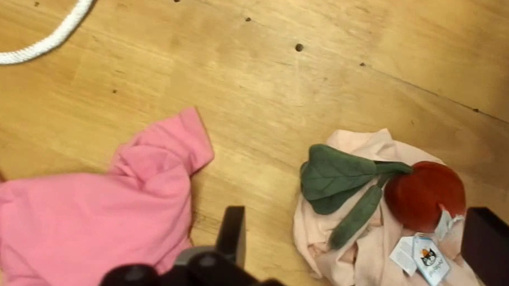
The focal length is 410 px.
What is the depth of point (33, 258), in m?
0.42
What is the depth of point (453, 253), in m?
0.42
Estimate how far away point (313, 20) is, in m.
0.49
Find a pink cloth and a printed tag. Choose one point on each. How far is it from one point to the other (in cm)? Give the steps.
Pink cloth: at (63, 226), depth ≈ 42.5 cm
Printed tag: at (402, 252), depth ≈ 40.5 cm
Offset across the image ≈ 34.7 cm
Depth offset = 42.5 - 40.5 = 2.0 cm
Straight-line distance = √(offset across the image² + depth offset²) = √(34.7² + 2.0²) = 34.8 cm
